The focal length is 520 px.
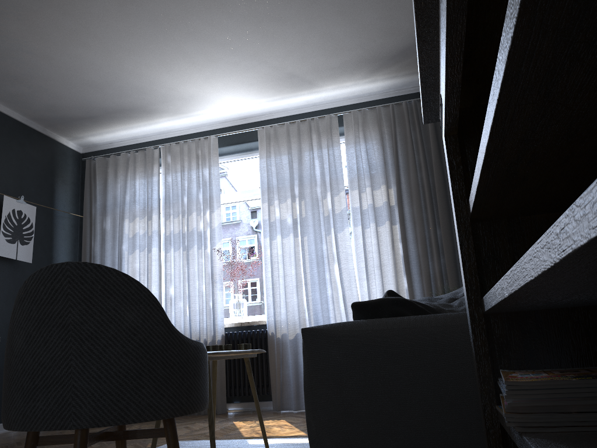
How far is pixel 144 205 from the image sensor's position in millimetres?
5527

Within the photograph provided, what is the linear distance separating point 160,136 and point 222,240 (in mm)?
1391

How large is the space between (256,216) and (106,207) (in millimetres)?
1658

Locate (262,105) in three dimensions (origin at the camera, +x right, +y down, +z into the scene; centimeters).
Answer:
(-37, -130, 531)

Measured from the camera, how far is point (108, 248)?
5540mm

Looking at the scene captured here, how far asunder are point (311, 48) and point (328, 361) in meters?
3.50

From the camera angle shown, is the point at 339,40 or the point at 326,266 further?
the point at 326,266

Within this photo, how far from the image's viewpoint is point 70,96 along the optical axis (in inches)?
192

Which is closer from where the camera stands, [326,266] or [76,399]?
[76,399]

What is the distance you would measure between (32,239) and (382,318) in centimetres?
450

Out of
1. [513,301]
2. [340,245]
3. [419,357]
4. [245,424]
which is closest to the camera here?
[513,301]

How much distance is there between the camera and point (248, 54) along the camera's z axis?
4389 mm

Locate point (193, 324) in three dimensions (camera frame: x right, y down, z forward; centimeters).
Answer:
(-103, 89, 504)

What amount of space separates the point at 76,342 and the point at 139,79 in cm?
372

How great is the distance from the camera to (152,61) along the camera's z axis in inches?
173

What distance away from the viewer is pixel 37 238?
17.1 ft

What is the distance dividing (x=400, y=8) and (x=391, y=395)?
3372mm

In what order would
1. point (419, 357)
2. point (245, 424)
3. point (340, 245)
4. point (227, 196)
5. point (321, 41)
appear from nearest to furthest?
1. point (419, 357)
2. point (245, 424)
3. point (321, 41)
4. point (340, 245)
5. point (227, 196)

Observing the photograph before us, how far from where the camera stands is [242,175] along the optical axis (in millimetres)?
5699

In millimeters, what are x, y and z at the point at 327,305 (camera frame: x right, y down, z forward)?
(263, 671, 4707)

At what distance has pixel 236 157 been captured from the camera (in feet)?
18.8

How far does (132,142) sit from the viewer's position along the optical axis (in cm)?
589

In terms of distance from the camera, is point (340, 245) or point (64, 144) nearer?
point (340, 245)
